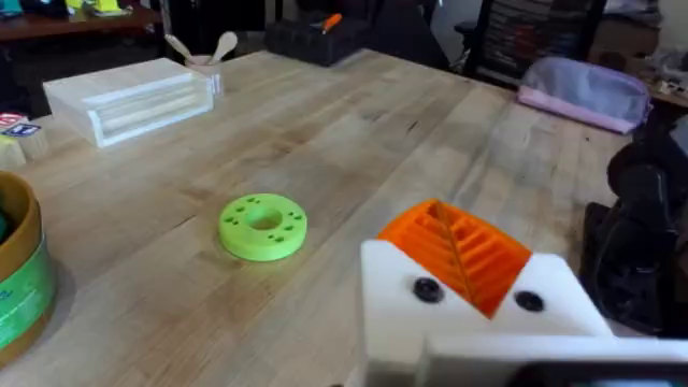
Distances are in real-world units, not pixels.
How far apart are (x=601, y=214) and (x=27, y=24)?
5.223ft

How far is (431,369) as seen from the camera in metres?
0.08

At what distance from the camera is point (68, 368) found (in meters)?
0.28

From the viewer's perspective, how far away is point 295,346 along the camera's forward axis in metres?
0.32

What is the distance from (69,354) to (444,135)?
0.58m

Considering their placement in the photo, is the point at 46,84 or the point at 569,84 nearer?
the point at 46,84

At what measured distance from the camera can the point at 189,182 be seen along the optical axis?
481mm

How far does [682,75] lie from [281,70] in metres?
1.61

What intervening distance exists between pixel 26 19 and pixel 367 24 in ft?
3.65

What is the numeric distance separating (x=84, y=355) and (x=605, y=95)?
37.35 inches

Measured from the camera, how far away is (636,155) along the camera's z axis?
39.9 cm

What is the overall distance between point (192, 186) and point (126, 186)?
0.07 metres

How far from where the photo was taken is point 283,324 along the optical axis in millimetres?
335

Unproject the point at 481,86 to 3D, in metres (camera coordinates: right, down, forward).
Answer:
(0.321, -0.254, 0.897)

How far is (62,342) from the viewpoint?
0.30 m

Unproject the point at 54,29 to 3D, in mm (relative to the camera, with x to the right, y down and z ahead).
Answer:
(-913, -535, 1247)

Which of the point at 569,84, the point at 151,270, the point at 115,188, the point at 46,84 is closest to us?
the point at 151,270

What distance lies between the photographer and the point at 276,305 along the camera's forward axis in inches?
13.74

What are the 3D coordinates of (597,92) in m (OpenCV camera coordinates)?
(0.529, -0.216, 0.807)

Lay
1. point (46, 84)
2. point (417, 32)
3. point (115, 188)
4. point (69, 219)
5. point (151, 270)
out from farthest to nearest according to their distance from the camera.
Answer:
1. point (417, 32)
2. point (46, 84)
3. point (115, 188)
4. point (69, 219)
5. point (151, 270)

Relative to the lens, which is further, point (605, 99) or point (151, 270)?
point (605, 99)

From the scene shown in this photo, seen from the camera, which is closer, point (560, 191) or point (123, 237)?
point (123, 237)

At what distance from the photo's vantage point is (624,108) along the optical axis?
0.77 metres
